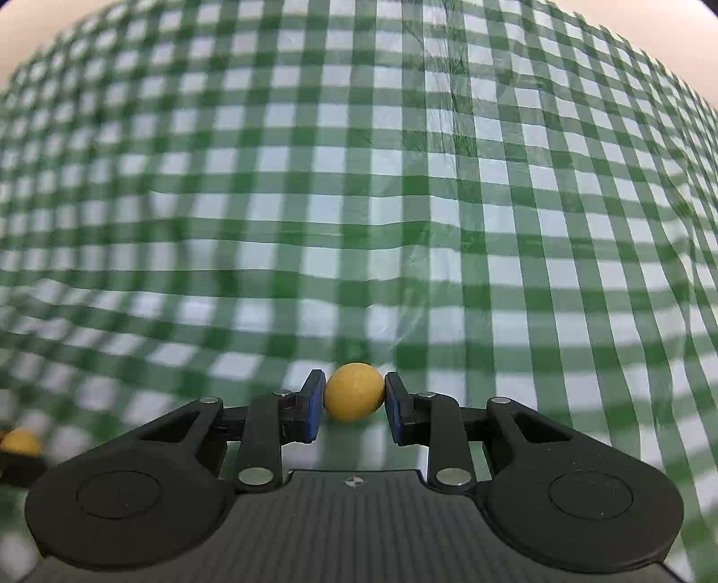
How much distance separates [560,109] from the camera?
0.316 m

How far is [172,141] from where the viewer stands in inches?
12.81

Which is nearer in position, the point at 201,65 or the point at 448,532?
the point at 448,532

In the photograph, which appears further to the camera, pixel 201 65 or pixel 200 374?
pixel 201 65

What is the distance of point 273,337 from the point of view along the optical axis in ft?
0.923

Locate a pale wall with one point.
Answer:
(673, 27)

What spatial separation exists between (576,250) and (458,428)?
0.289m

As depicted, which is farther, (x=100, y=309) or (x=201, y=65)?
(x=201, y=65)

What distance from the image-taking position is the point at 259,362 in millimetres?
261

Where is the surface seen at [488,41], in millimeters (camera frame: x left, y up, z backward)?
(-174, 339, -317)

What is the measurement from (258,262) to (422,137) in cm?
21.9

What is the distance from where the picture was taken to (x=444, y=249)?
0.991ft

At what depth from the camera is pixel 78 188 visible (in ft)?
1.051

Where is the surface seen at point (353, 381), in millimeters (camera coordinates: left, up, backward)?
(1, -33, -133)

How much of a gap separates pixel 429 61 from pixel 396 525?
0.439 meters

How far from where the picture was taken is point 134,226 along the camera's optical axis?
321mm

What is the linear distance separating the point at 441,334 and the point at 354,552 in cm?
23.3

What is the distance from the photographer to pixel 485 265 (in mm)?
288
